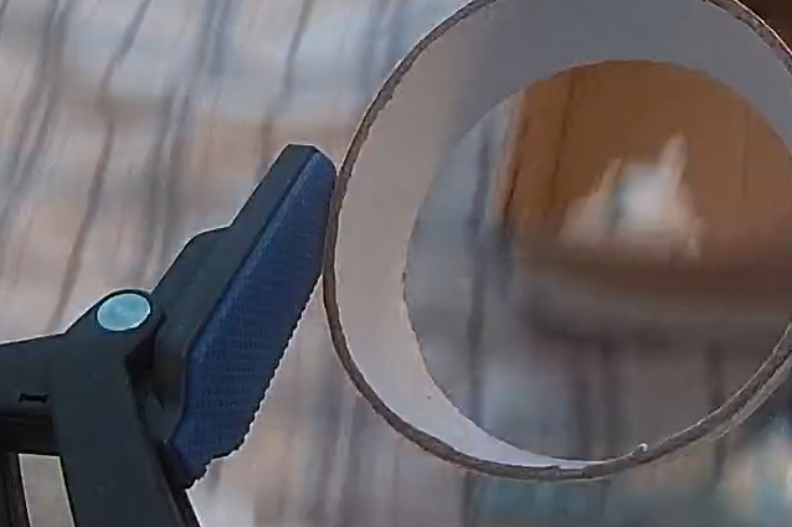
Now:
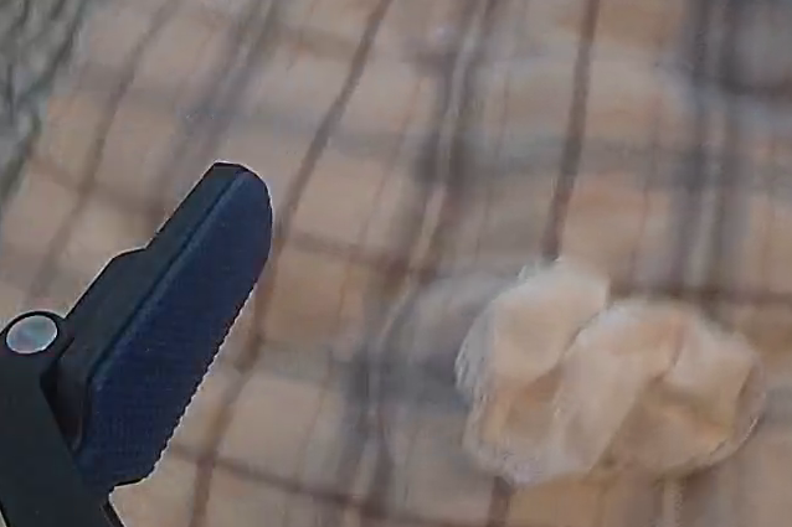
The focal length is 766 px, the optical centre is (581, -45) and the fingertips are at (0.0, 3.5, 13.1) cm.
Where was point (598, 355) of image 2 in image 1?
out of view
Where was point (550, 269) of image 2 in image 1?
[208, 495]
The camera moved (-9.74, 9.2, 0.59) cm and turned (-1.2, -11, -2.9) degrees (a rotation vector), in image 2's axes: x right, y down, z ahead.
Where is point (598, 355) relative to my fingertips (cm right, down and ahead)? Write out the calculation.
In image 1: out of view, so can't triangulate
Depth ≈ 19.0 cm
Right of the camera ≈ 0.5 cm
Down from the camera ≈ 11.0 cm
Offset = (right, down, depth) − fingertips = (0.5, 11.0, 19.0) − (0.0, 3.5, 13.1) = (0.5, 7.5, 5.9) cm
Between the fingers? no
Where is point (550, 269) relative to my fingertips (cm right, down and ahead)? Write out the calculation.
In image 1: (208, 495)
Lens distortion: too large to triangulate
Depth ≈ 22.9 cm
Right of the camera ≈ -1.0 cm
Down from the camera ≈ 10.0 cm
Offset = (right, down, depth) − fingertips = (-1.0, 10.0, 22.9) − (0.0, 3.5, 13.1) = (-1.0, 6.5, 9.8) cm
Between the fingers? no
